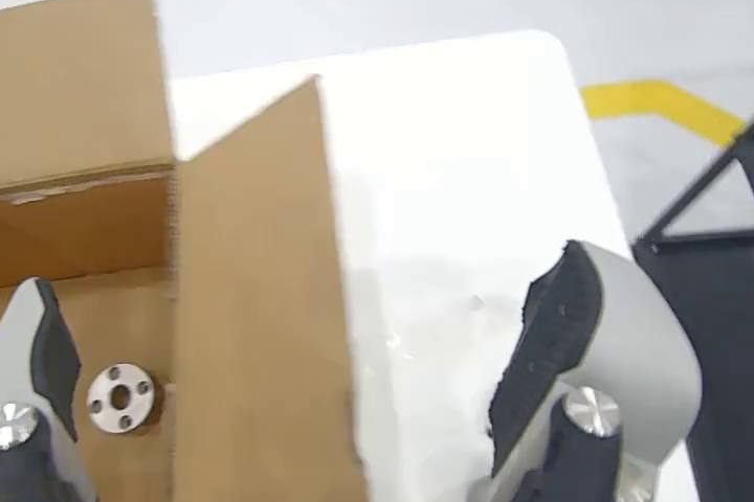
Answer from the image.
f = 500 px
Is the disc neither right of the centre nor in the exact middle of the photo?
Yes
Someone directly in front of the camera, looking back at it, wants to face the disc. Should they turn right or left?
Right
